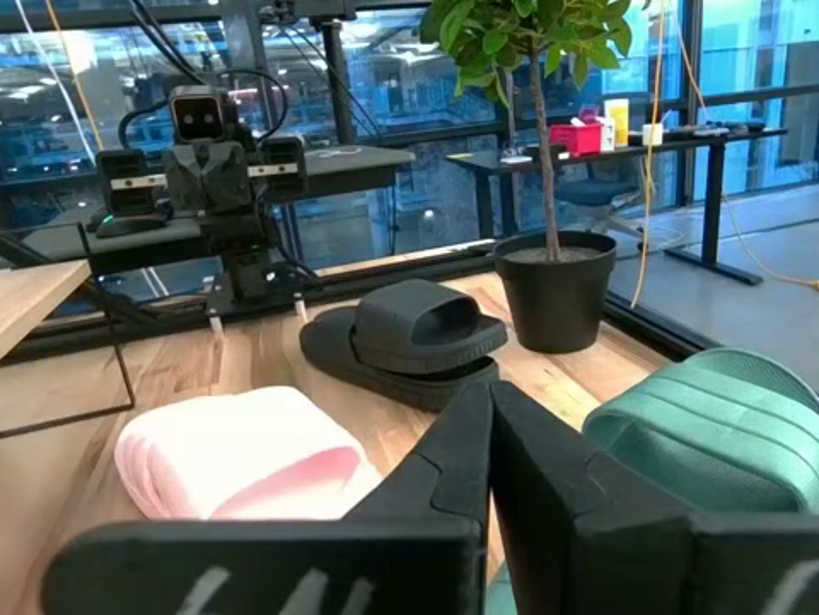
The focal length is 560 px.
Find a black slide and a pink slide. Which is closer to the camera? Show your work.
Black slide: at (424, 332), depth ≈ 45.9 cm
Pink slide: at (246, 455), depth ≈ 28.3 cm
Depths: 28.3 < 45.9
Answer: pink slide
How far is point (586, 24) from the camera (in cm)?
47.9
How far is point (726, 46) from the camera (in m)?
4.373
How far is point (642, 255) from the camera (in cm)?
366.0
